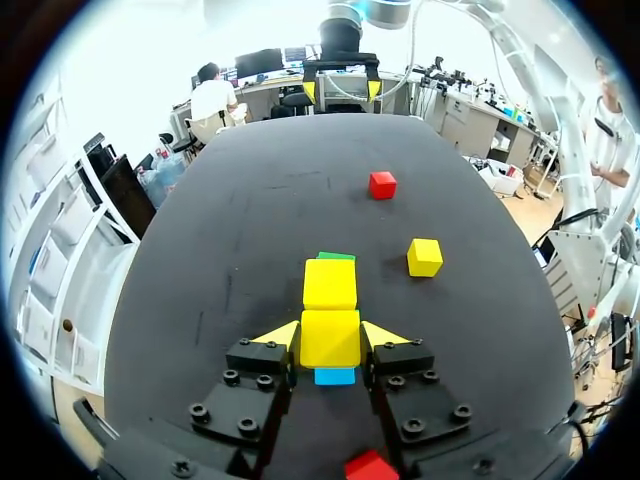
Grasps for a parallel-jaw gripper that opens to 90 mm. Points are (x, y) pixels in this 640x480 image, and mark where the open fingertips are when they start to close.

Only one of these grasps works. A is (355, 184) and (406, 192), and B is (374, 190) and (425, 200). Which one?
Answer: A

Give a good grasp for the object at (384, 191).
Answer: [[364, 190], [397, 189]]

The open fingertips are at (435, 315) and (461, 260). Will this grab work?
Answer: No

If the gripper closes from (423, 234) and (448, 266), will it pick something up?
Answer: No

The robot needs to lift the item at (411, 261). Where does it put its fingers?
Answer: [[392, 254], [445, 258]]

